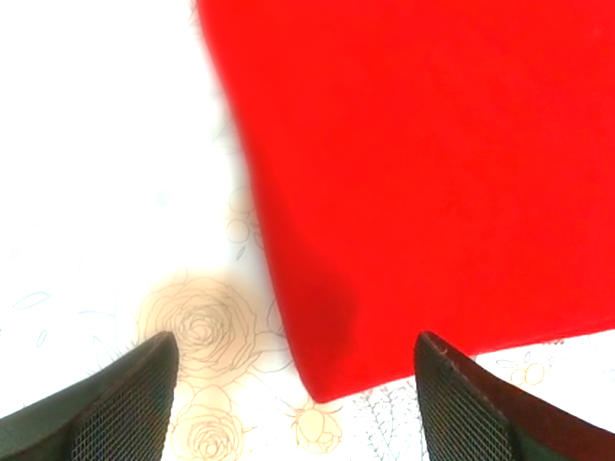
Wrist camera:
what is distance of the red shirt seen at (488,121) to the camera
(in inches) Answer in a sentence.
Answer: The depth at the red shirt seen at (488,121) is 7 inches.
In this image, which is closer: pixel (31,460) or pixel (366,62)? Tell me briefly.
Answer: Depth-wise, of pixel (31,460) and pixel (366,62), the nearer is pixel (31,460).
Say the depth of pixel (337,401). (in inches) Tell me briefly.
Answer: Pixel (337,401) appears at a camera distance of 8 inches.
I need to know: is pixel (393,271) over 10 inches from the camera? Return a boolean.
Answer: false
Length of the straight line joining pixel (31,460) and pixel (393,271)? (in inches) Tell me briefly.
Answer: Pixel (31,460) and pixel (393,271) sit about 6 inches from each other.
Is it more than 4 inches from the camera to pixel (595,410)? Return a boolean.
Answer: true
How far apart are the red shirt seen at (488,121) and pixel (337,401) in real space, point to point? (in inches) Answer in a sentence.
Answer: distance from the red shirt seen at (488,121) to pixel (337,401) is roughly 4 inches
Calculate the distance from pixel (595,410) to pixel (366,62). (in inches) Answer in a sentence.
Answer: The direct distance between pixel (595,410) and pixel (366,62) works out to 6 inches.
